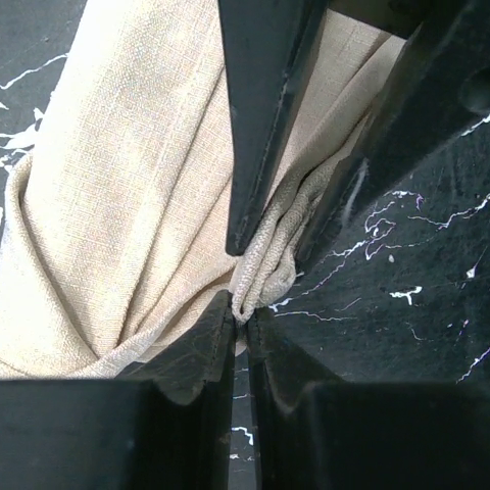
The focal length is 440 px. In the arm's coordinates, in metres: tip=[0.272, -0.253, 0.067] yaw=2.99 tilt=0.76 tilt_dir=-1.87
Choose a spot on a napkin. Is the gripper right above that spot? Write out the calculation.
Napkin: pixel (119, 184)
Where the gripper would land: (228, 279)
Gap right in the image ≈ -0.044 m
Gap up in the image ≈ 0.040 m
Image right, in the arm's axes = (cos(yaw), sin(yaw)) = (cos(2.99), sin(2.99)) = (-0.989, 0.151)
Image up, in the arm's axes = (-sin(yaw), cos(yaw)) = (-0.151, -0.989)
Move = gap right * image right + gap up * image up = -0.044 * (-0.989, 0.151) + 0.040 * (-0.151, -0.989) = (0.037, -0.046) m
Target = tip + move = (0.272, -0.253) + (0.037, -0.046) = (0.309, -0.299) m
Distance to move = sqrt(0.037^2 + (-0.046)^2) = 0.059 m
Lined up (within 0.02 m)? 0.059 >= 0.02, so no
